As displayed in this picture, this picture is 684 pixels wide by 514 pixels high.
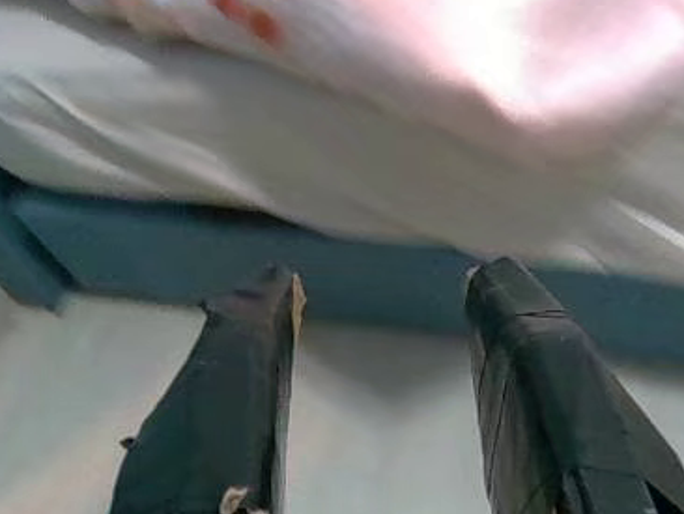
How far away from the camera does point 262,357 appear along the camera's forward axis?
0.081m

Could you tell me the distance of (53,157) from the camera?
2.478 feet

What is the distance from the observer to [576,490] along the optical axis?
2.64 inches

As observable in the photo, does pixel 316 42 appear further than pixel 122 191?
No

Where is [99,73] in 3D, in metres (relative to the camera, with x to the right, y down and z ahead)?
(-0.215, -0.163, 0.657)

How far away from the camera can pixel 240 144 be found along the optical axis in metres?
0.654

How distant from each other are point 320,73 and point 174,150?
0.233 meters

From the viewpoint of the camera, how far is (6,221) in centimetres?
88.2

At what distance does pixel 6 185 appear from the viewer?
34.04 inches

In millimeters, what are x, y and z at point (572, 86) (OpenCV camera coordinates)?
(134, -99, 440)

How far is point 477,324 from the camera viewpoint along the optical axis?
0.096 m

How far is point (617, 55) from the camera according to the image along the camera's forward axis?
0.463 metres

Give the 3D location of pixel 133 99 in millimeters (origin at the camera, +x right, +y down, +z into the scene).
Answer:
(-183, -139, 656)

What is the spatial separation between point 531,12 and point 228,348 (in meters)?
0.401

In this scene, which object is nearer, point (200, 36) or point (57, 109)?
point (200, 36)

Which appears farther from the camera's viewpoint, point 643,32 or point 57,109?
point 57,109

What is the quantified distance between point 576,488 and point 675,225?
23.23 inches

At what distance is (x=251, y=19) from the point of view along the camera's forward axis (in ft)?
1.662

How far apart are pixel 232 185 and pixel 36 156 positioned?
0.227 meters

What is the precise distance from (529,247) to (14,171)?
55.0 cm

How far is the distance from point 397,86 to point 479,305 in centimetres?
36.8
